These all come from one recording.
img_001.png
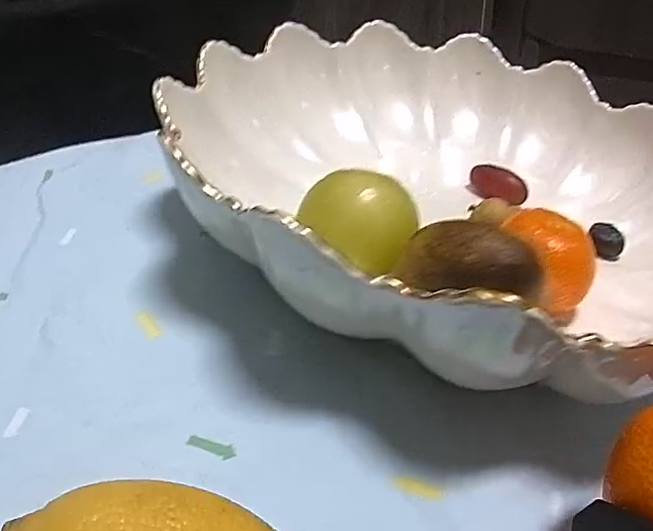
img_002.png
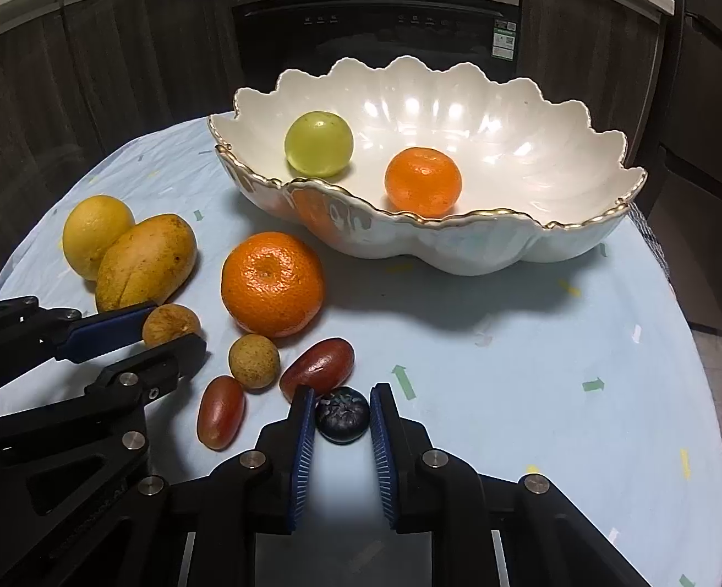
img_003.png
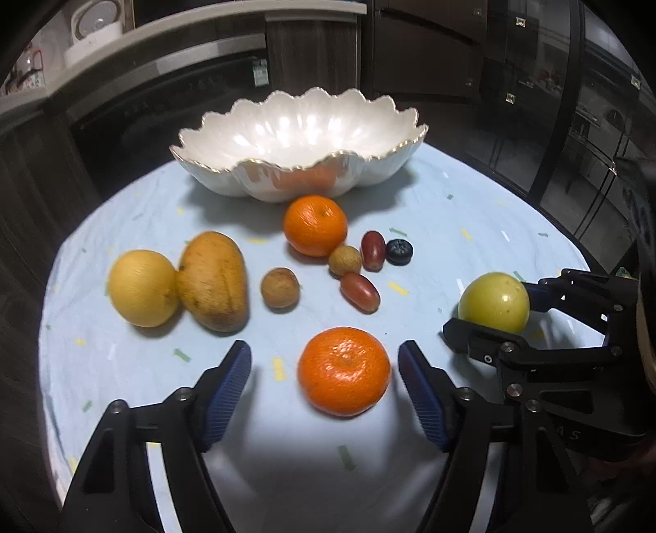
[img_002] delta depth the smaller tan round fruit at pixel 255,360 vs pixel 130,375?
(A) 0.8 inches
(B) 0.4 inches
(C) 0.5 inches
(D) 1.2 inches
D
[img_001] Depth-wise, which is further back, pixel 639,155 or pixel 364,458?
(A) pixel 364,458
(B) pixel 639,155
B
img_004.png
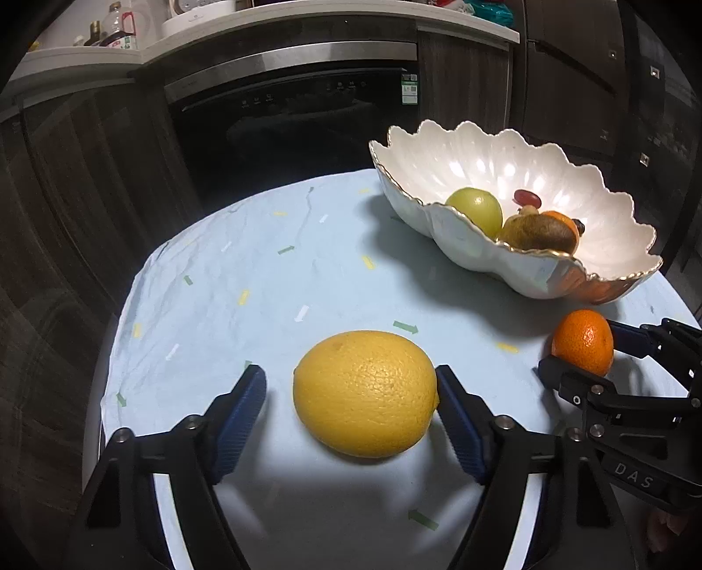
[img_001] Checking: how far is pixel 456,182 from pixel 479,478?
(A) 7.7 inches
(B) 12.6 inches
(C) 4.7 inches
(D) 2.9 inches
A
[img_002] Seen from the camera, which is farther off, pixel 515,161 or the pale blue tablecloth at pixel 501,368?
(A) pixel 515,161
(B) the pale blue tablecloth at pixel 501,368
A
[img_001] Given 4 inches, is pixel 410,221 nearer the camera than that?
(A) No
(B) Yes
A
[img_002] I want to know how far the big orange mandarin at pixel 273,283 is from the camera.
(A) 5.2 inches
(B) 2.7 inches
A
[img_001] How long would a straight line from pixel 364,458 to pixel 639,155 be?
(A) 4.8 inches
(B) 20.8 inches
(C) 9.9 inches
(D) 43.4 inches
C
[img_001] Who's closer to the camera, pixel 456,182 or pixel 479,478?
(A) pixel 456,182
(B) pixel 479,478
B
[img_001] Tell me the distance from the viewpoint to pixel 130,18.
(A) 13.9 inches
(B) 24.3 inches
B
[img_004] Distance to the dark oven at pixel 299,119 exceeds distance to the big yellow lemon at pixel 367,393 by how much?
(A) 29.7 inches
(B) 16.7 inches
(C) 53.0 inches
B
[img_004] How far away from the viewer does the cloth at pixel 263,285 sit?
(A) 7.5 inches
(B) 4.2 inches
A
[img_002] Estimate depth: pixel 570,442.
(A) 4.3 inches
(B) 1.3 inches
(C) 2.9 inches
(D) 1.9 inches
A
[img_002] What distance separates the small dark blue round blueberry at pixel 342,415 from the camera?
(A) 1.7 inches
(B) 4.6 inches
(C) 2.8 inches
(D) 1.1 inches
B
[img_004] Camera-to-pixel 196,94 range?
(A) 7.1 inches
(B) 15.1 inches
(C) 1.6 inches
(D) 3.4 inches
B
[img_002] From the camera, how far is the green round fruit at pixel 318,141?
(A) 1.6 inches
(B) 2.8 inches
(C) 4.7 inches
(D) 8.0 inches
D
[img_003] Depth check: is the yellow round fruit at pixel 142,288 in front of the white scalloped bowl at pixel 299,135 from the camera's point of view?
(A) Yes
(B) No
A
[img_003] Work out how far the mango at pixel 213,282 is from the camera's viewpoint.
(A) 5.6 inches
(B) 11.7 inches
A
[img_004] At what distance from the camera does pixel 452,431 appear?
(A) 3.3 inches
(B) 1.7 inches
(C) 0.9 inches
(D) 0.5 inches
A
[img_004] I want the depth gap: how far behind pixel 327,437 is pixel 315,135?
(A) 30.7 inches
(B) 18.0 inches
B
